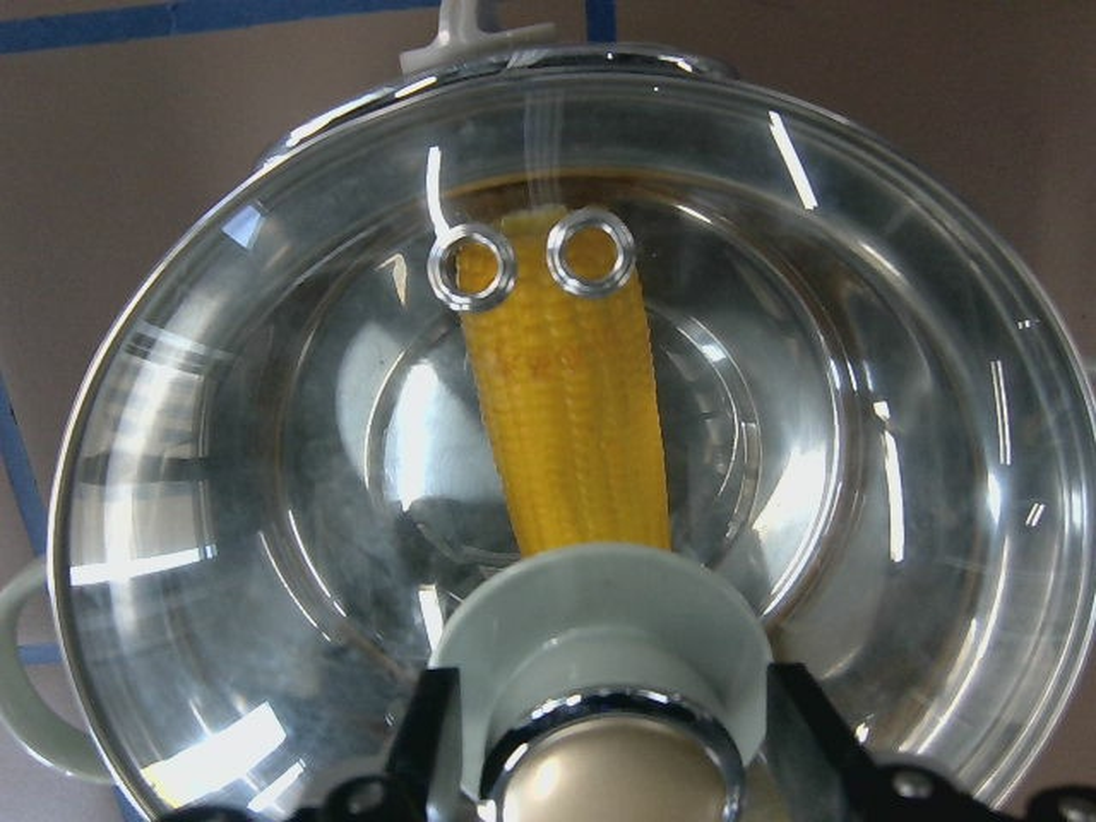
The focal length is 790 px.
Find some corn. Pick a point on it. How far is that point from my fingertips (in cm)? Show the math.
Where the fingertips would meet: pixel (611, 703), depth ≈ 16.0 cm
Corn: pixel (560, 360), depth ≈ 20.8 cm
Forward = object depth - fingertip depth = 20.8 - 16.0 = 4.8 cm
Right of the fingertips ≈ -1.0 cm
Down from the fingertips ≈ -7.2 cm
Straight-line distance = √(forward² + right² + down²) = √(4.8² + (-1.0)² + (-7.2)²) = 8.7 cm
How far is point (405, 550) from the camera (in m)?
0.27
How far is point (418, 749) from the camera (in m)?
0.12
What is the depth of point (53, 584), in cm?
17.3
